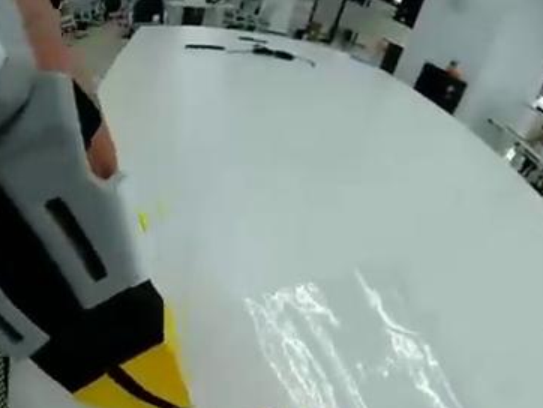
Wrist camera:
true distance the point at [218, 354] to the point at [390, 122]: 66.8 cm
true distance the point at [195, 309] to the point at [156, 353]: 12.2 cm
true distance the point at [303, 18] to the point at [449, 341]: 503.3 cm
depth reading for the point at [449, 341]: 24.1 cm
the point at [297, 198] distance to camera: 34.9 cm
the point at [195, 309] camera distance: 21.3 cm
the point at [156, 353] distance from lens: 9.4 cm
